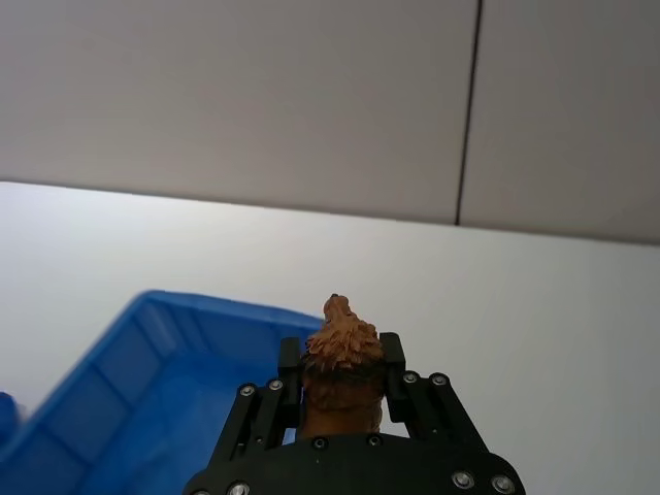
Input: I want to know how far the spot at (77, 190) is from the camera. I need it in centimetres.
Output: The depth is 63.9 centimetres.
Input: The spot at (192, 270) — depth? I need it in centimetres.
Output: Roughly 46.5 centimetres from the viewpoint.
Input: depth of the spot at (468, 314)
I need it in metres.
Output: Roughly 0.371 metres from the viewpoint.
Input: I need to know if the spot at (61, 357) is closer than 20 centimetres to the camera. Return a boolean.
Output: false
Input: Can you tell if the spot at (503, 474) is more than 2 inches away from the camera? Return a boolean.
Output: true
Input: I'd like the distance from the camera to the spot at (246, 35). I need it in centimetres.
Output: Looks like 41.3 centimetres.
